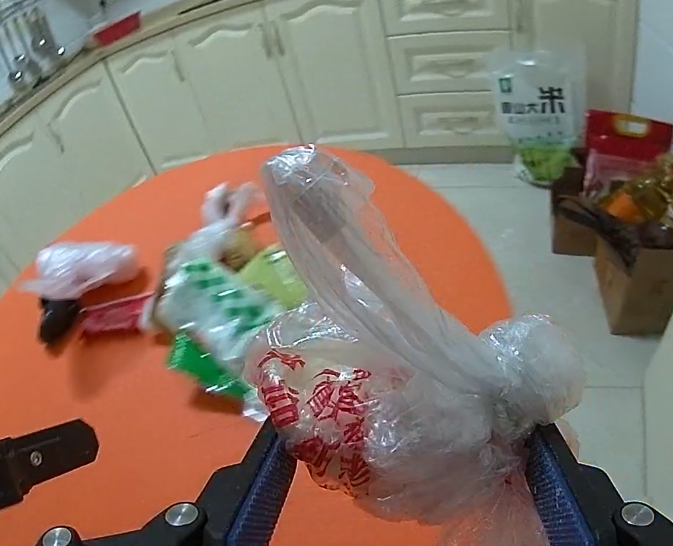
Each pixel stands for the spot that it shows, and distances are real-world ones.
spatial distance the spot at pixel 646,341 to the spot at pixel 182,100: 193.2 cm
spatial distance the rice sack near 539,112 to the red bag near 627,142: 38.1 cm
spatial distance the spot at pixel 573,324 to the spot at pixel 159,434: 108.0 cm
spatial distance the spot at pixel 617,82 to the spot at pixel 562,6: 32.6 cm
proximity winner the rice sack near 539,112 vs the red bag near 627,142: The red bag
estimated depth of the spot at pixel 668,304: 85.4 cm
